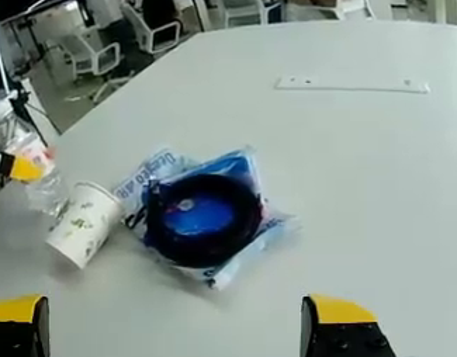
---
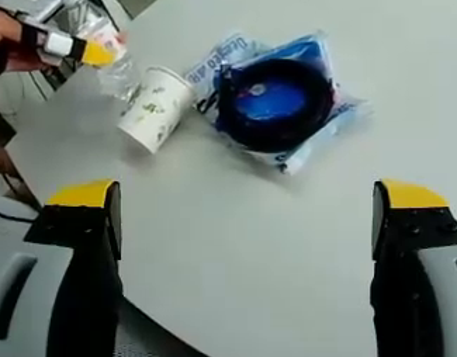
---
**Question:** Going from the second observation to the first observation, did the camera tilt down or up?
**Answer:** up

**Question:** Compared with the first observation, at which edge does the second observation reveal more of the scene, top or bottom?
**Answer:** bottom

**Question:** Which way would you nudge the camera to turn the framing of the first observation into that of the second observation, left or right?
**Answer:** left

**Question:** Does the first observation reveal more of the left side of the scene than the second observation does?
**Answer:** no

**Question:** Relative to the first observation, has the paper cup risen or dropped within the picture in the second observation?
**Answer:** risen

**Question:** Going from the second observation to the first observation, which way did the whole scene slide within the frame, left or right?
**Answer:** left

